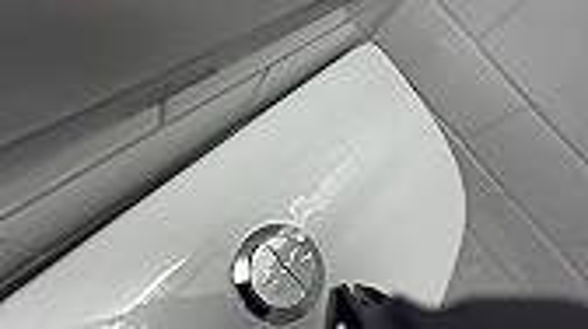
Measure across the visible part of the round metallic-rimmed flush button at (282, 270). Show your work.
Actual size ≈ 5.7 cm
Edges: (240, 292), (318, 253)
Apparent size = √((318 − 240)² + (292 − 253)²) = 87 px
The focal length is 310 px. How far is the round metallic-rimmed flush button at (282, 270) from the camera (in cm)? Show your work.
Depth = focal length × actual size ÷ apparent size = 310 × 5.7 ÷ 87 = 20.3 cm
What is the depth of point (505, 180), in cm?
34.4
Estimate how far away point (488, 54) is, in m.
0.30
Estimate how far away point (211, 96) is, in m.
0.19
